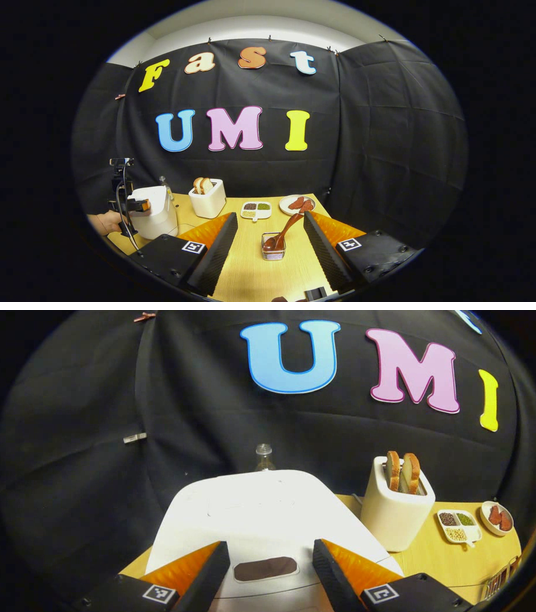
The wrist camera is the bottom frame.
the point at (333, 421) depth (centimetres):
47.8
the point at (347, 430) depth estimate (centimetres):
47.0
the closed white rice cooker at (268, 512) vs the point at (267, 333) closest:
closed white rice cooker at (268, 512)
Euclidean distance the point at (267, 333) to the closed white rice cooker at (268, 512) (centimetres):
58.6
the point at (262, 460) distance from lens (centimetres):
37.1
